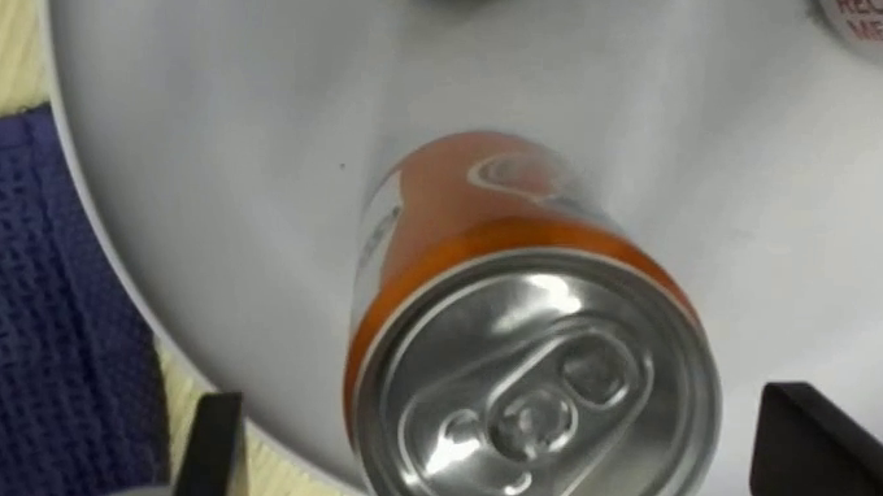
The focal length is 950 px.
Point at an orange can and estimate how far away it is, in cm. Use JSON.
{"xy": [530, 373], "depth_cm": 14.0}
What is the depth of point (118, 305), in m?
0.244
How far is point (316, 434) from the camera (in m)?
0.247
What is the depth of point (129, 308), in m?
0.245
